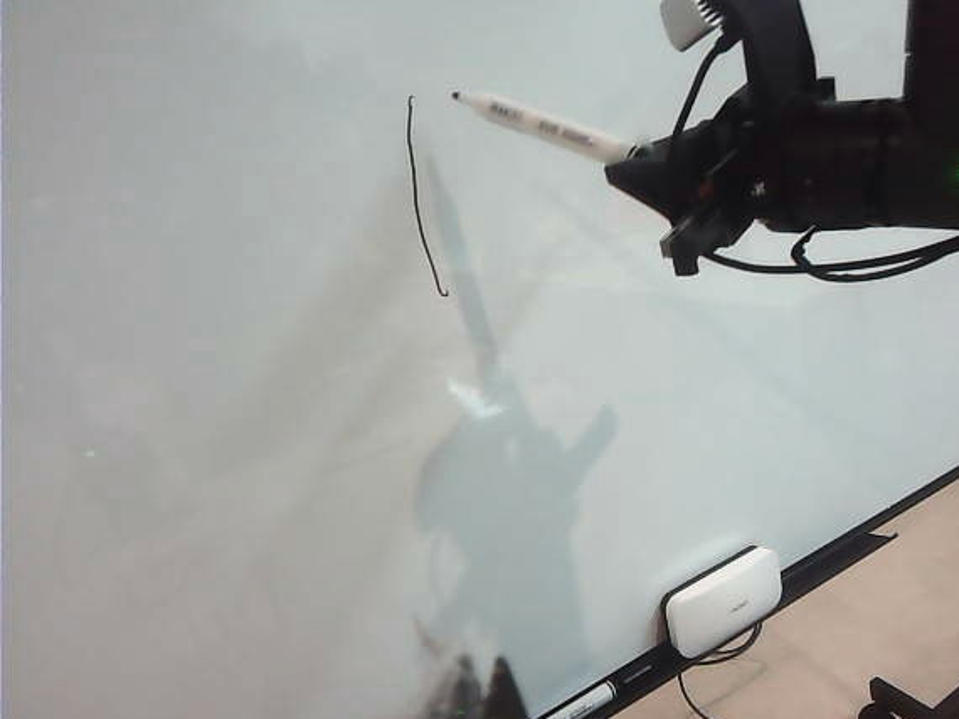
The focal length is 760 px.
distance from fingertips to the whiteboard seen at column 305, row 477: 444 millimeters
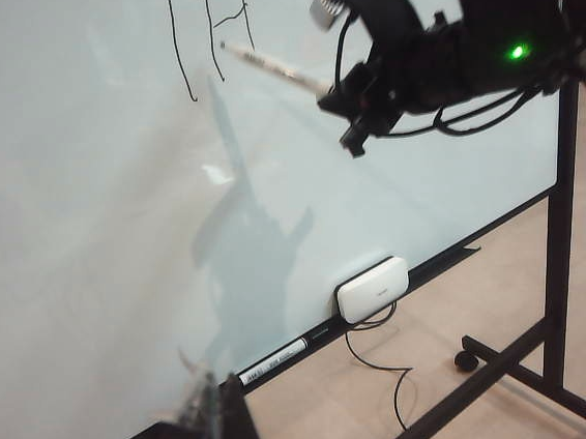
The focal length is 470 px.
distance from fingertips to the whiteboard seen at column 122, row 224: 442 millimeters
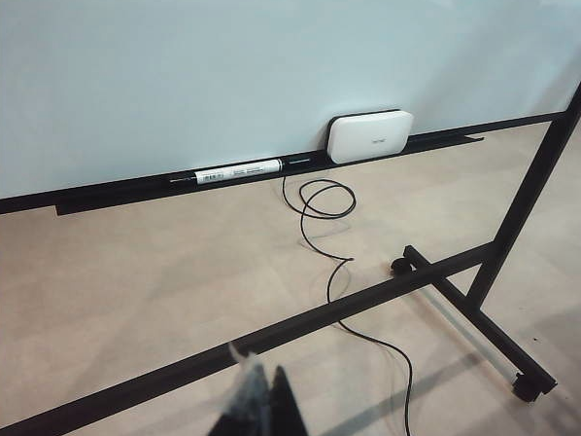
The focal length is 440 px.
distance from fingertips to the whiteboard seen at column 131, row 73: 388 millimeters
